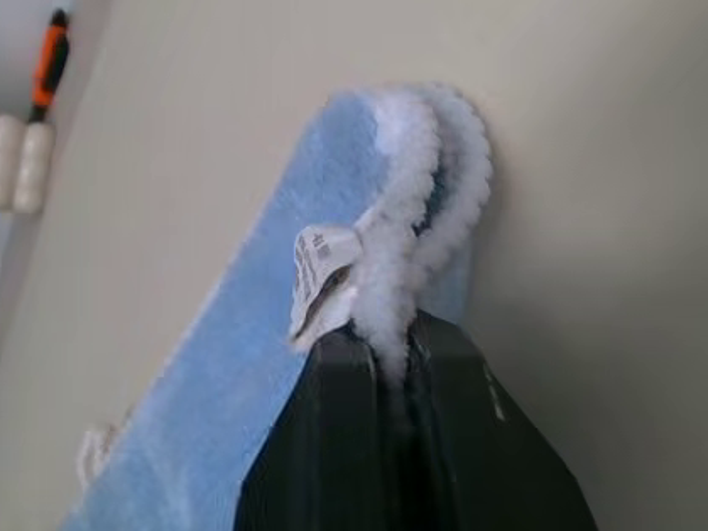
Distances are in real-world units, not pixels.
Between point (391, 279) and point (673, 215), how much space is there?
38 mm

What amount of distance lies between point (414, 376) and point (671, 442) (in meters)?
0.035

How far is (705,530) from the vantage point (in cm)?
8.0

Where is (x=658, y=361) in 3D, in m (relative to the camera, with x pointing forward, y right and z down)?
(0.088, 0.039, 0.012)

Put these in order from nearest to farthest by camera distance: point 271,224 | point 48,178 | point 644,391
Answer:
point 644,391 < point 271,224 < point 48,178

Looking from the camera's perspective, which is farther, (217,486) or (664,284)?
(217,486)

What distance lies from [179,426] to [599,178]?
0.465 ft

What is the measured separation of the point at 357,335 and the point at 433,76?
2.75 inches

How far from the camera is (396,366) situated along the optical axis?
0.082 meters

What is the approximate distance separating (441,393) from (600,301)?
36mm

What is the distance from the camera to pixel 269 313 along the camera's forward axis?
16.0 cm

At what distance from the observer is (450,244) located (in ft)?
0.344

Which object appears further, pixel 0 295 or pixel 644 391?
pixel 0 295

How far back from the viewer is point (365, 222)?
10.4 cm

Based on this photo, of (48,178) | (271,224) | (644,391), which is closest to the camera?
(644,391)

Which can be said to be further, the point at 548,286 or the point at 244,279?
the point at 244,279

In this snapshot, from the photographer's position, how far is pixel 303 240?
111 mm

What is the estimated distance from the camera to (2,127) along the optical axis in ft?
1.989

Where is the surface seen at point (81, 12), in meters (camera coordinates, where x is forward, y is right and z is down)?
(0.594, -0.245, -0.228)

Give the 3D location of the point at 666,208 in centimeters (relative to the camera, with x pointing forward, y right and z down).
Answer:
(9.1, 4.2, -0.8)

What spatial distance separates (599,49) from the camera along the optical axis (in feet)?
0.340

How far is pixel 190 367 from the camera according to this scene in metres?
0.193
